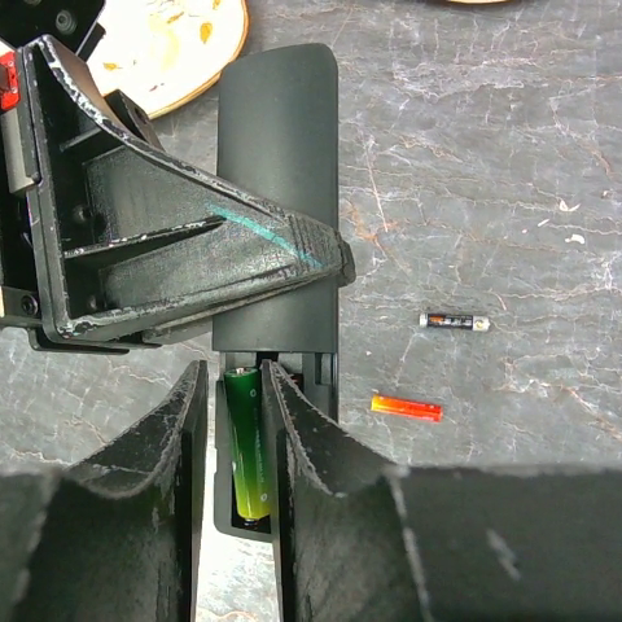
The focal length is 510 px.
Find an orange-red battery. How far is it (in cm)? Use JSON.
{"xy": [382, 404], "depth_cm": 32.5}
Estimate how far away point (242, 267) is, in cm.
14.5
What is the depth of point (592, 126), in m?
0.351
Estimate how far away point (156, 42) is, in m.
0.489
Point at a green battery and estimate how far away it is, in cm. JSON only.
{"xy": [241, 382], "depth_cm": 14.5}
